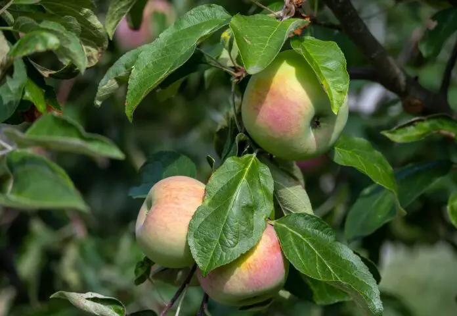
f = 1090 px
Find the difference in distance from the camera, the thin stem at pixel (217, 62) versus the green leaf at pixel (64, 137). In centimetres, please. approximately 13 cm
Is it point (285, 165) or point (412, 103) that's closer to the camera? point (285, 165)
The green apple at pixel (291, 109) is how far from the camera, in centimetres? approximately 71 cm
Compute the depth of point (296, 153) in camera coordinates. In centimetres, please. approximately 73 cm
